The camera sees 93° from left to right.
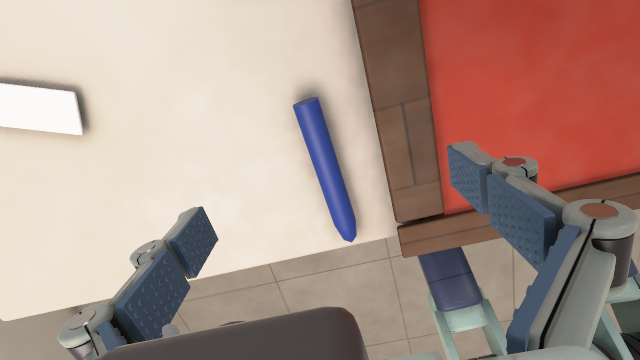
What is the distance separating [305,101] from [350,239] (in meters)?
0.15

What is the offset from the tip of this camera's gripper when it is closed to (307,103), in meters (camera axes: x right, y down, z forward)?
(-0.013, -0.073, 0.084)

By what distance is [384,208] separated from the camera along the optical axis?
32.4cm

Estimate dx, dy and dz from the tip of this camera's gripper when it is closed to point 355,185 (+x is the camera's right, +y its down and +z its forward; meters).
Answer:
(0.034, -0.003, 0.141)

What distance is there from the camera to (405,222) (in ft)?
1.08

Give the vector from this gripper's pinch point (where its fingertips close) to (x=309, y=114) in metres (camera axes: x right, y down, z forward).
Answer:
(-0.012, -0.065, 0.088)

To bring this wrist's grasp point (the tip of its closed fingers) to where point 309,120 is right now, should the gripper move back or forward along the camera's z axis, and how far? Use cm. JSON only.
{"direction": "forward", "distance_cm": 9.0}

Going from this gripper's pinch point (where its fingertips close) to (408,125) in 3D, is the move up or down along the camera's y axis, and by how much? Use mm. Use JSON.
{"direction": "up", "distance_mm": 57}

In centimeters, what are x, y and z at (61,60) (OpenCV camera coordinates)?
(-22.6, -10.5, 26.6)

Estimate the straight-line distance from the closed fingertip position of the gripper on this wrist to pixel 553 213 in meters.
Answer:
0.10

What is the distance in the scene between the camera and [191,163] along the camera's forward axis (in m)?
0.30

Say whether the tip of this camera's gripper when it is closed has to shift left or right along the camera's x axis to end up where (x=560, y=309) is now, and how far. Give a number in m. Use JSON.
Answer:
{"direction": "right", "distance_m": 0.051}

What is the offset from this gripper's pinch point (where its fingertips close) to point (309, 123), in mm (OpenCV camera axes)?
(-12, -58, 92)

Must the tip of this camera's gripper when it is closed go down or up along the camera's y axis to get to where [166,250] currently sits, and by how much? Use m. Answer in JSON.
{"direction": "down", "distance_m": 0.023}

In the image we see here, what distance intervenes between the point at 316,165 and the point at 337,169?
2.0 cm

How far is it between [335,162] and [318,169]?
0.68 inches

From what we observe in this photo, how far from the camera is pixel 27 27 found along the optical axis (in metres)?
0.26

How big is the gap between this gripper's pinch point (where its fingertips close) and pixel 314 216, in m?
0.16

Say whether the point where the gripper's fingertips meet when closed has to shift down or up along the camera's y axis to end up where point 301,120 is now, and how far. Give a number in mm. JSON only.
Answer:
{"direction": "up", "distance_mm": 61}

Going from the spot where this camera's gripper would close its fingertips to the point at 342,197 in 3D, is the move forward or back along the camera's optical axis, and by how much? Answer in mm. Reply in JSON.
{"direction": "forward", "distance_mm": 125}
